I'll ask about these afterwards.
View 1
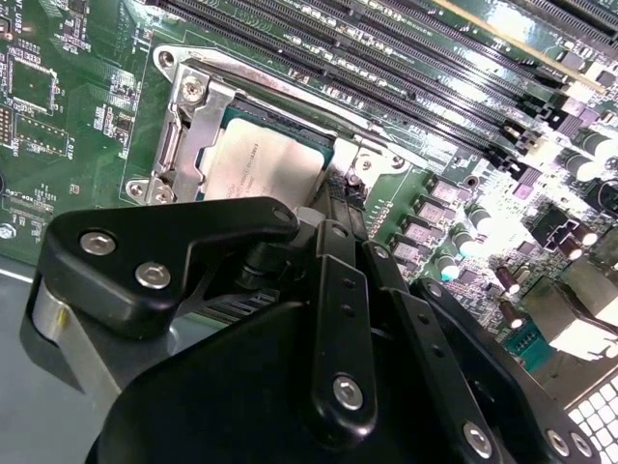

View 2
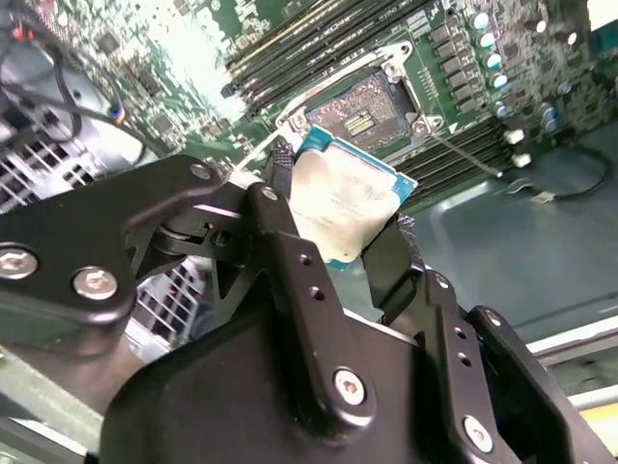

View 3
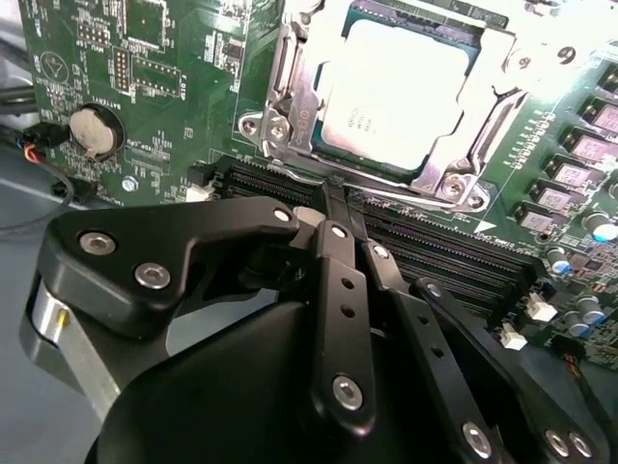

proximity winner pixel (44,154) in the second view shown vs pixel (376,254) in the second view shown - pixel (376,254) in the second view shown
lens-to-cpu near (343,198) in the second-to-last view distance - 14.3 centimetres
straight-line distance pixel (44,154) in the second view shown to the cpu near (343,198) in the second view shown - 25.0 centimetres
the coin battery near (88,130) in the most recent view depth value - 16.1 centimetres
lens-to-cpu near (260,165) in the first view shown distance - 14.7 centimetres
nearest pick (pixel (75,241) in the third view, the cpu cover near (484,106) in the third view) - pixel (75,241) in the third view
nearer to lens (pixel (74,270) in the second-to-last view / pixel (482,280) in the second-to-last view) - pixel (74,270) in the second-to-last view
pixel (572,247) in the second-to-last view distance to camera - 21.6 centimetres
